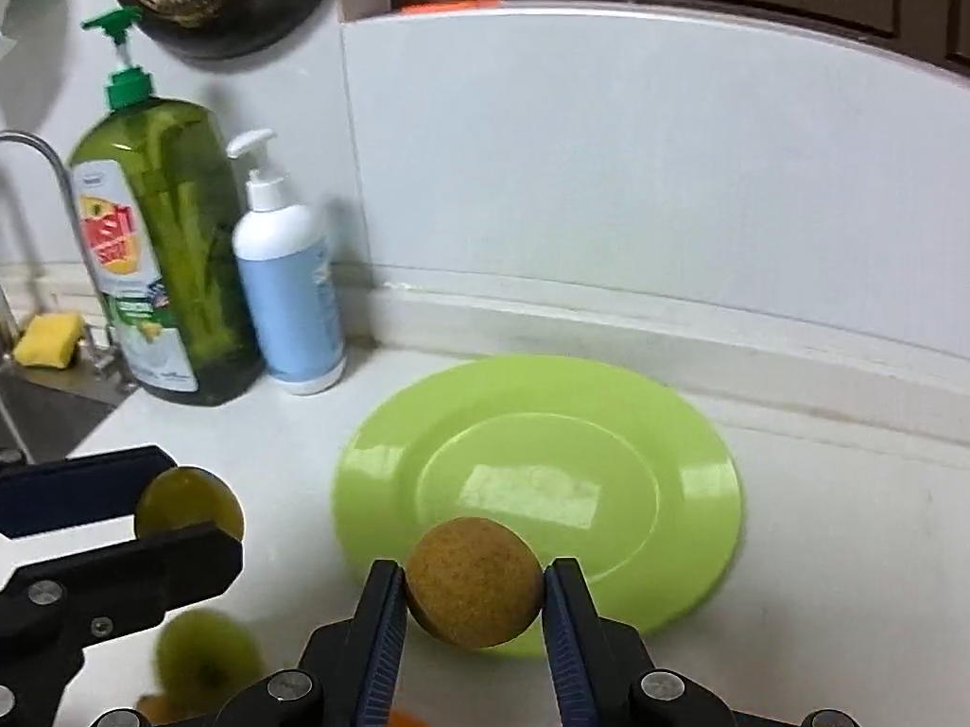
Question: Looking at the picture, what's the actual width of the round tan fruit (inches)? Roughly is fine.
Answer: 1 in

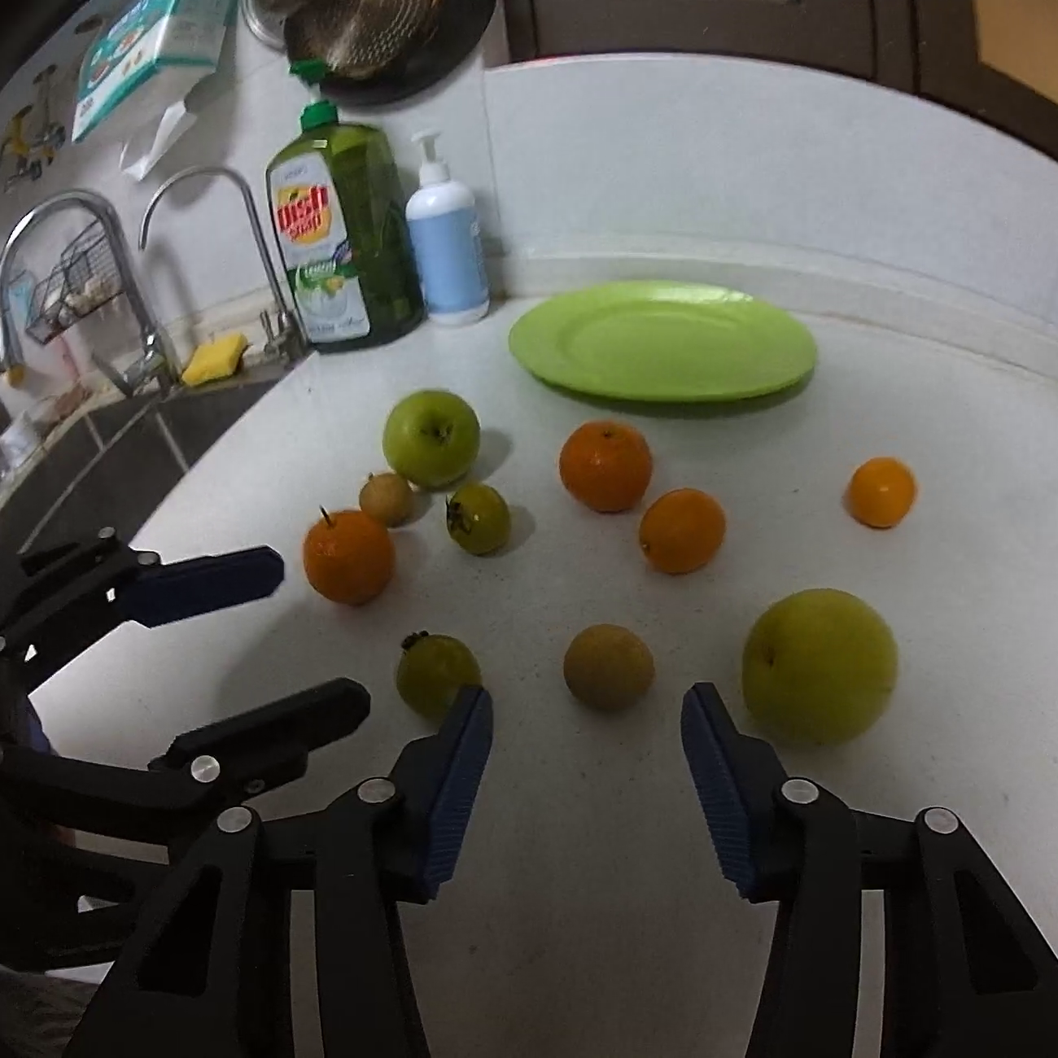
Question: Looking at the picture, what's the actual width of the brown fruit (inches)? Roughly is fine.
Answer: 1 in

